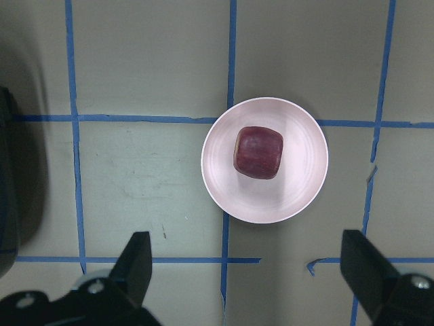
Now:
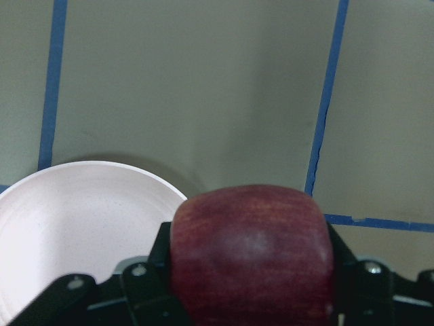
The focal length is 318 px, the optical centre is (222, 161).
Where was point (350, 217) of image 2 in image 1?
[409, 122]
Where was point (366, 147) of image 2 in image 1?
[417, 75]
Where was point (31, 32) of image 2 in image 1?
[219, 33]
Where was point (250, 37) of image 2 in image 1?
[337, 16]
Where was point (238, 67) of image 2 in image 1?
[331, 35]
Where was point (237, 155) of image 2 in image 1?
[333, 88]
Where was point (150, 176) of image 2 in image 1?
[288, 102]
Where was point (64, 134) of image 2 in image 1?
[238, 86]
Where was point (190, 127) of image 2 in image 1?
[305, 75]
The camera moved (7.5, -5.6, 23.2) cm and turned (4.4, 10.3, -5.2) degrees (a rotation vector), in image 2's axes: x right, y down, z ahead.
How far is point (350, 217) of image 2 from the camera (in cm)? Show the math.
Match in image 1: (409, 122)
Lens distortion: small
Without the rotation = (409, 122) rotated by (-4.4, -10.3, 5.2) degrees = (340, 162)
Disparity in y = 162 - 217 = -55 px
Pixels from centre = 162 - 161 = 1 px
Depth = (focal length × move down - pixels from centre × move ahead) / disparity = (318 × (-5.6) - 1 × 23.2) / (-55) = (-1780.8 - 23.2) / (-55) = -1804 / (-55) = 32.8 cm
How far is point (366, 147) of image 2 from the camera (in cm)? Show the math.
Match in image 1: (417, 75)
Lens distortion: small
Without the rotation = (417, 75) rotated by (-4.4, -10.3, 5.2) degrees = (348, 121)
Disparity in y = 121 - 147 = -26 px
Pixels from centre = 121 - 161 = -40 px
Depth = (focal length × move down - pixels from centre × move ahead) / disparity = (318 × (-5.6) - (-40) × 23.2) / (-26) = (-1780.8 - (-928)) / (-26) = -852.8 / (-26) = 32.8 cm
